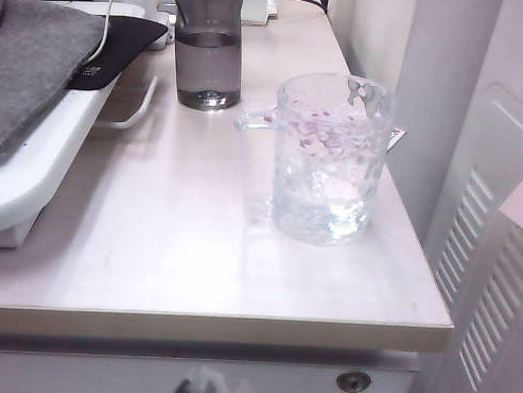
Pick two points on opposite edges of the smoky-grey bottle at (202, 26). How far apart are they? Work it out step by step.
Actual span ≈ 6.3 cm
Edges: (176, 26), (240, 26)
Span in the image = 240 - 176 = 64 px
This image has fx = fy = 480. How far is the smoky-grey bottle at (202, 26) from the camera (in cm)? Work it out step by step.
Distance from the camera = focal length × actual span / span in the image = 480 × 6.3 / 64 = 47.2 cm
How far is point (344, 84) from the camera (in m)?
0.34
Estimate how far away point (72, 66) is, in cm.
41.3
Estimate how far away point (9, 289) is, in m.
0.30
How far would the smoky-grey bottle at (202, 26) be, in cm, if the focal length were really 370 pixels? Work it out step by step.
Distance from the camera = focal length × actual span / span in the image = 370 × 6.3 / 64 = 36.4 cm
